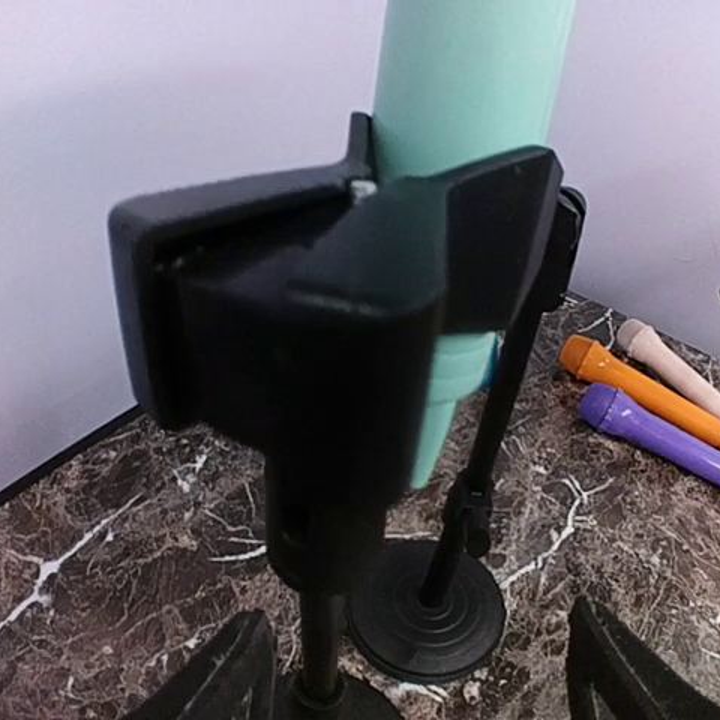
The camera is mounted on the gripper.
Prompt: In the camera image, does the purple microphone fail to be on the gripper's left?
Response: yes

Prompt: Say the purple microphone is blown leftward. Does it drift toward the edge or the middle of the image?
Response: the middle

